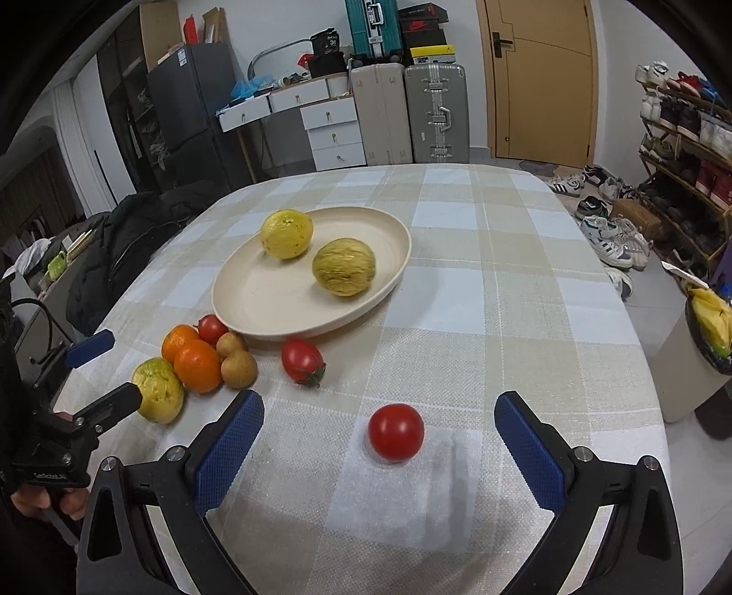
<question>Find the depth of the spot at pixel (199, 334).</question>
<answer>It's about 0.206 m away.</answer>
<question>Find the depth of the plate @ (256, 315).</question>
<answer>It's about 0.237 m away.</answer>
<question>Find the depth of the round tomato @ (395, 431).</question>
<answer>It's about 0.129 m away.</answer>
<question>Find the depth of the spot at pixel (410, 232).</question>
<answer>It's about 0.301 m away.</answer>
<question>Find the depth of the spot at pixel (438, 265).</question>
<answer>It's about 0.254 m away.</answer>
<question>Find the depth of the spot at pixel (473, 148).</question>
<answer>It's about 1.791 m away.</answer>
